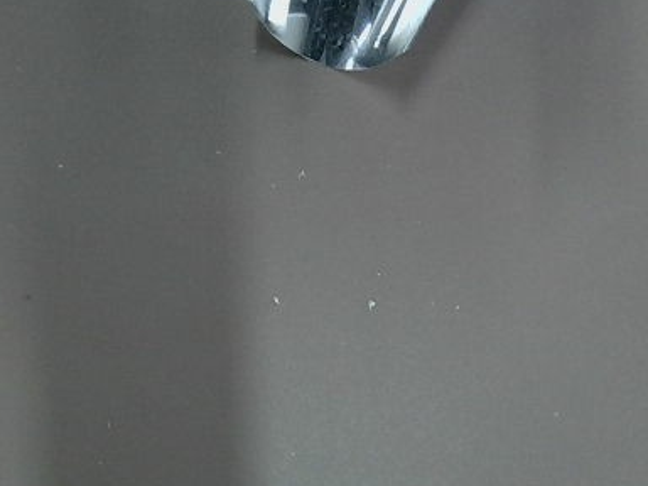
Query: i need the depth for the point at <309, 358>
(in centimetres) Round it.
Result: Around 34 cm.
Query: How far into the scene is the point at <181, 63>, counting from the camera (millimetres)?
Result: It's roughly 332 mm from the lens.
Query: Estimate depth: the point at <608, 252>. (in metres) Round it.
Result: Depth: 0.33 m.
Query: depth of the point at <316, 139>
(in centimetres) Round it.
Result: The point at <316, 139> sits about 33 cm away.
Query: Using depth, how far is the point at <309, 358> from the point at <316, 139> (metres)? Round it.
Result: Looks like 0.09 m.
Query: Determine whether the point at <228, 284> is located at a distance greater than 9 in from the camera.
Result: yes
